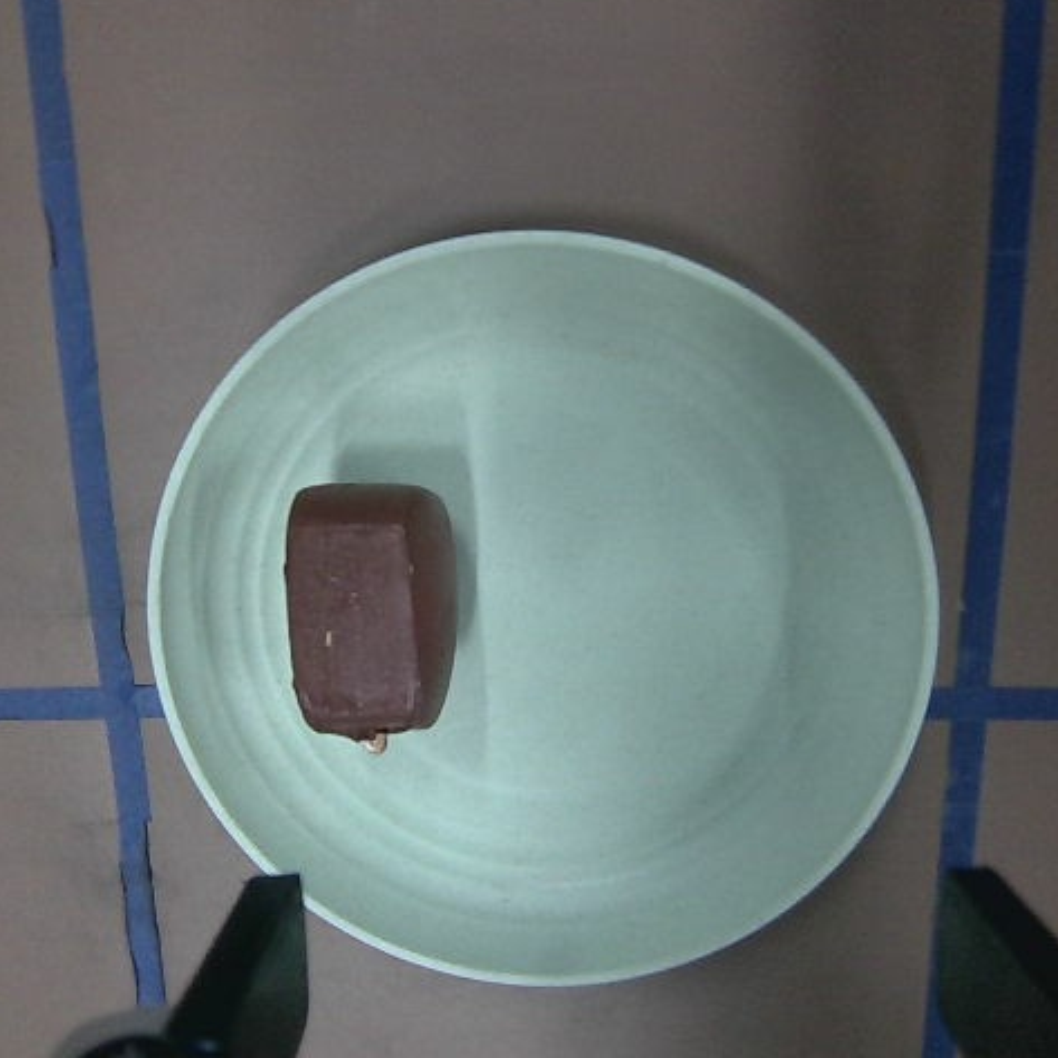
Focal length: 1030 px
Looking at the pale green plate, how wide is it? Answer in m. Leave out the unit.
0.197
